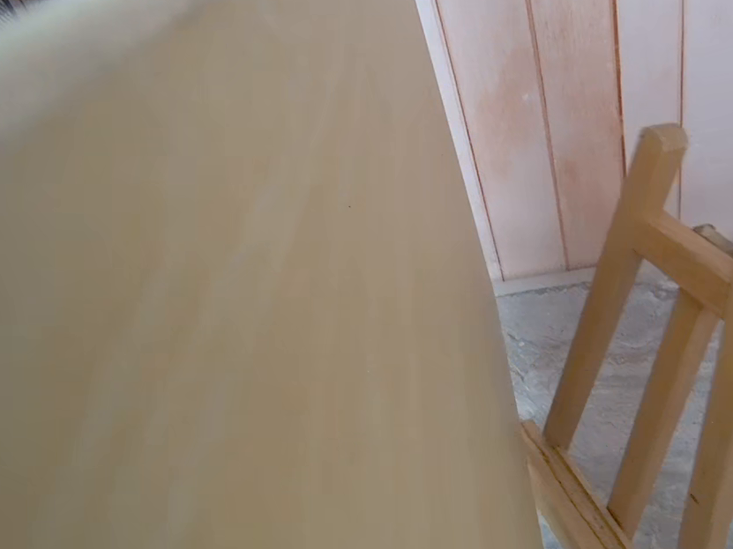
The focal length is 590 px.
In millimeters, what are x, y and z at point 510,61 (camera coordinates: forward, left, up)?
(518, -125, 166)

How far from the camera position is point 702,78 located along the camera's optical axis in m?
0.479

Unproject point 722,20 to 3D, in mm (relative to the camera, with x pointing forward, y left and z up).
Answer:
(454, -282, 186)

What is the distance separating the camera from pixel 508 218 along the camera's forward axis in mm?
600

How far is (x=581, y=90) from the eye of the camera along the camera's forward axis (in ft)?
1.686

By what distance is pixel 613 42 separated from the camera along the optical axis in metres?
0.486

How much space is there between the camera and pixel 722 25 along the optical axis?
45.6cm

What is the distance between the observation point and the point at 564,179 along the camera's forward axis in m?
0.562

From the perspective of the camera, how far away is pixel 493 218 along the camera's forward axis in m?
0.604

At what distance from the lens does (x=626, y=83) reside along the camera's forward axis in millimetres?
499

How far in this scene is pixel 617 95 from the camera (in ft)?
1.666
